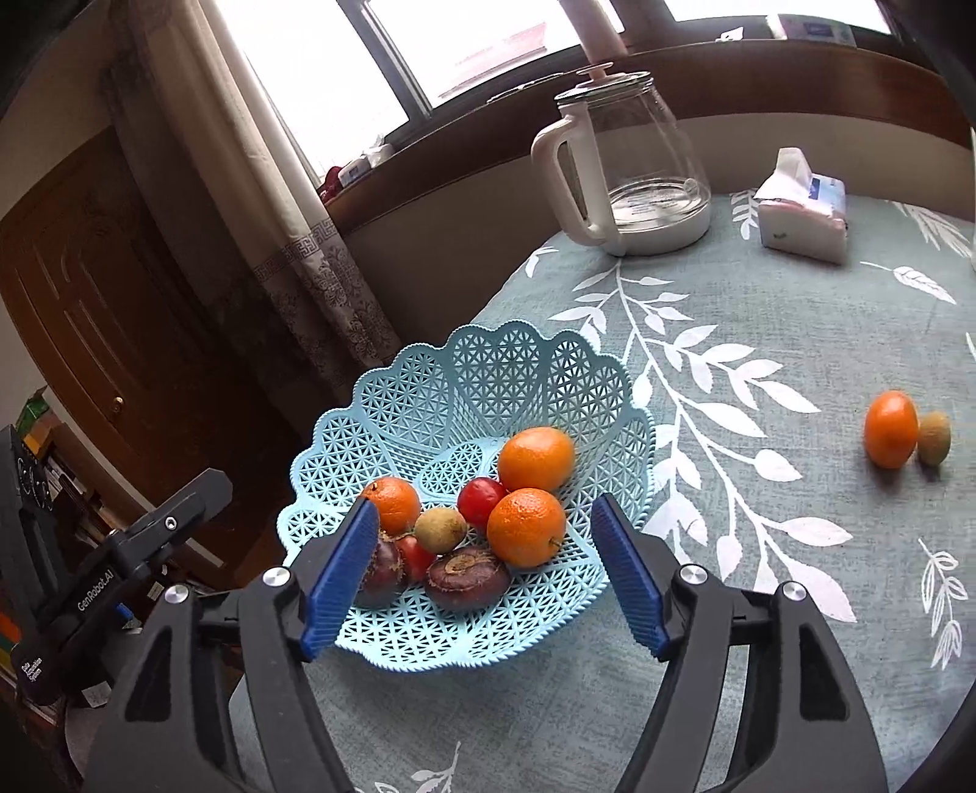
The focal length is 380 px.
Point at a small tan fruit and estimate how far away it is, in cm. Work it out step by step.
Pixel: (438, 529)
Opposite edges: (423, 512), (457, 545)
Size in pixels = sqrt((457 - 423)**2 + (545 - 512)**2) = 47 px
Real size ~ 2.5 cm
Distance = focal length * real size / size in pixels = 380 * 2.5 / 47 = 20.2 cm
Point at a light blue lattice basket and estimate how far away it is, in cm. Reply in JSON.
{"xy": [432, 419], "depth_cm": 27.5}
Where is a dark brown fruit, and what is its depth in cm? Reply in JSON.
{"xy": [469, 579], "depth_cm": 16.1}
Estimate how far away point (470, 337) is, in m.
0.265
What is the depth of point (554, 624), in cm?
11.7
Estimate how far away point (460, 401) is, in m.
0.273
